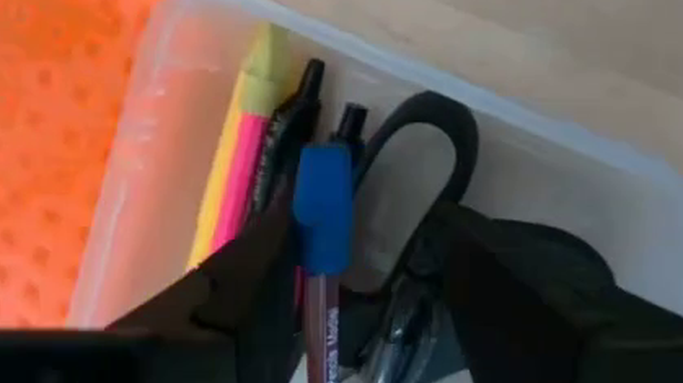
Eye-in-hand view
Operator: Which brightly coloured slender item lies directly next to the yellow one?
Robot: The pink one
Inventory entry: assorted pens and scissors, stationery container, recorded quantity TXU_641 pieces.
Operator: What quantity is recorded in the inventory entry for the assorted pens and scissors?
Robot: TXU_641 pieces
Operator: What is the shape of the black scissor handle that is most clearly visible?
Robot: The handle forms an elongated, rounded loop.
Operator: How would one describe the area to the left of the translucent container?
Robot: It is a bright orange surface with a dotted texture.
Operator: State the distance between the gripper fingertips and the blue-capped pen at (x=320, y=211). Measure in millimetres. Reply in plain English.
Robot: 17 millimeters in a straight line.
